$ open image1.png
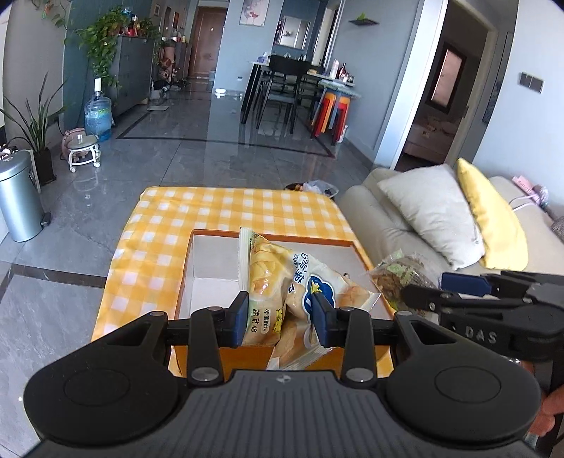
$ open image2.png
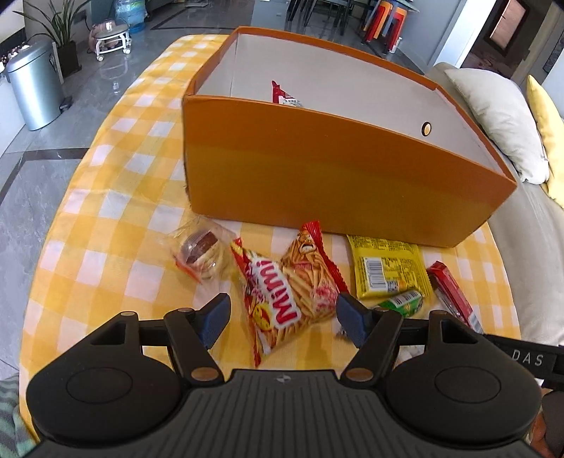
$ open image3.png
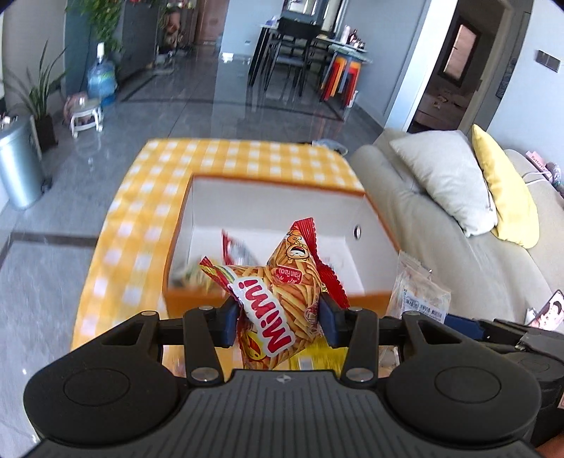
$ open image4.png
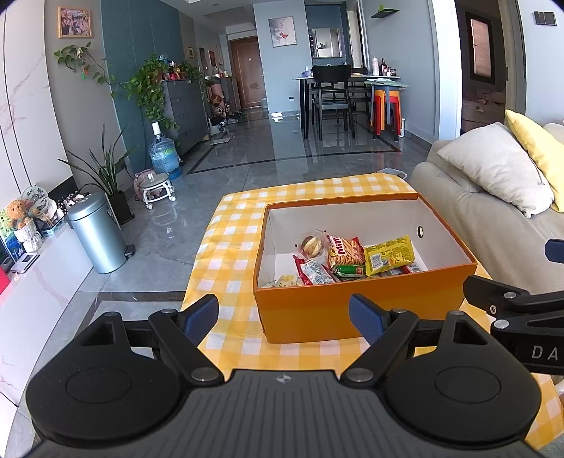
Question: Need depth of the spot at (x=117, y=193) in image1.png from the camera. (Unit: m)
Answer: 1.30

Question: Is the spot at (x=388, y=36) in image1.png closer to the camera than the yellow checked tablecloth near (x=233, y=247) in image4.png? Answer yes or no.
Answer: No

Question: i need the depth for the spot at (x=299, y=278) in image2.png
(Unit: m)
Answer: 0.17

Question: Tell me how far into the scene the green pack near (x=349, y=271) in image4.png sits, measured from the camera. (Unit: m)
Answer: 0.41

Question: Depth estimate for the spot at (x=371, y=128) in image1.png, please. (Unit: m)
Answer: 2.40

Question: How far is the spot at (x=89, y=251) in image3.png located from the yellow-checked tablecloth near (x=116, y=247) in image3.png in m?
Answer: 0.61

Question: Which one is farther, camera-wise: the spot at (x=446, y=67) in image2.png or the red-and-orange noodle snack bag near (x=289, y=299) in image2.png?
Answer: spot at (x=446, y=67) in image2.png

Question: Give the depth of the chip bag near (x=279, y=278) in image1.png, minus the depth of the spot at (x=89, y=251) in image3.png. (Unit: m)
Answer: -0.64

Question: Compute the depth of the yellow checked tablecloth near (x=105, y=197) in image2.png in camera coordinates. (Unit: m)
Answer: 0.21

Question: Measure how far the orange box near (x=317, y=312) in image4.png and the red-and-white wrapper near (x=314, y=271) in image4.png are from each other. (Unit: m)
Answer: 0.09

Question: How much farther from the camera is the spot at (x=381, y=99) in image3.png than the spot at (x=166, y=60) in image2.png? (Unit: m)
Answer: 1.82

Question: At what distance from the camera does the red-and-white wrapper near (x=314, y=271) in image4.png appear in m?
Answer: 0.39

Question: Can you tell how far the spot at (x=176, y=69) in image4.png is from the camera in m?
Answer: 2.70

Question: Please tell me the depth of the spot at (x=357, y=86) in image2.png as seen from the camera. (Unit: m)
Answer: 0.31

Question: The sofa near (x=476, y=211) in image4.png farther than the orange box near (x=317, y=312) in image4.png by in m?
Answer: 0.31

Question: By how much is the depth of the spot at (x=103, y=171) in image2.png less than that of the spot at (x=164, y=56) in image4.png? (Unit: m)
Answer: 2.28

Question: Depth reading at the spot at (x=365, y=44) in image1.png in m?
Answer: 2.38

